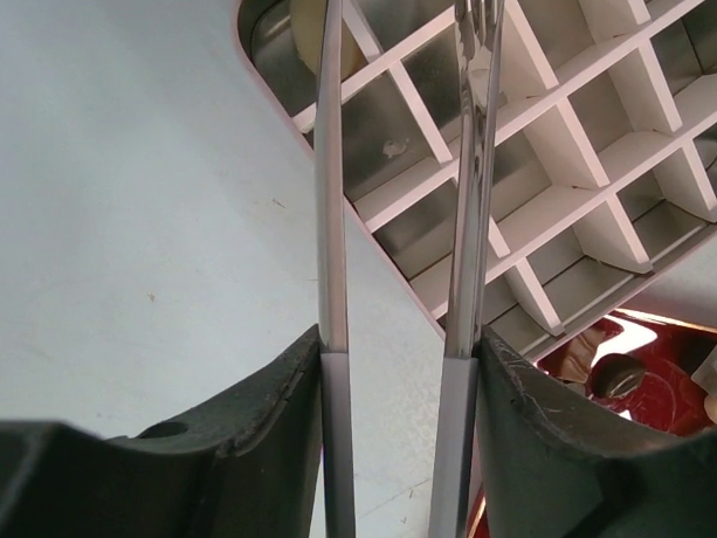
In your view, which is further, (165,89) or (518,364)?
(165,89)

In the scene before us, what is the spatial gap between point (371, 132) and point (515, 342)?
0.120 m

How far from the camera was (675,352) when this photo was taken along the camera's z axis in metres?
0.279

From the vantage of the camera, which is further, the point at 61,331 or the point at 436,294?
the point at 61,331

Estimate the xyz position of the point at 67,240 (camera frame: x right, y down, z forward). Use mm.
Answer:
(-131, -13, 242)

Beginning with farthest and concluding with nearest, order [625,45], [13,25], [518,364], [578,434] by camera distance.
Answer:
[13,25] → [625,45] → [518,364] → [578,434]

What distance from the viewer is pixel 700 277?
27.2cm

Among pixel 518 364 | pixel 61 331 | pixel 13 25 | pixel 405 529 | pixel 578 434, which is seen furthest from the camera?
pixel 405 529

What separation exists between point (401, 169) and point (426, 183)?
0.168 ft

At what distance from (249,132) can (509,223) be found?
127mm

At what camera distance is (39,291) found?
24.7 cm

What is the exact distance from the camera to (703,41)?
223 mm

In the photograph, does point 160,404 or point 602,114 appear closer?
point 602,114

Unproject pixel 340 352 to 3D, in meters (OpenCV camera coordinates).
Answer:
(-0.004, 0.021, 0.127)

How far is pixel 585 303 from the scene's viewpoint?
0.729 feet

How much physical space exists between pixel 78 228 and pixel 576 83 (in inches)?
8.79

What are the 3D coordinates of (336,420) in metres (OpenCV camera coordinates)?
(-0.005, 0.037, 0.124)

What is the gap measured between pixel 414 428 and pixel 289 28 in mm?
214

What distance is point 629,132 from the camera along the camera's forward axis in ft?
0.772

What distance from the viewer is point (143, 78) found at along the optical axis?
225mm

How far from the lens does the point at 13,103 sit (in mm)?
225

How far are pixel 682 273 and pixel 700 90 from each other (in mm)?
104

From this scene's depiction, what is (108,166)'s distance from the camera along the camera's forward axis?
9.21 inches
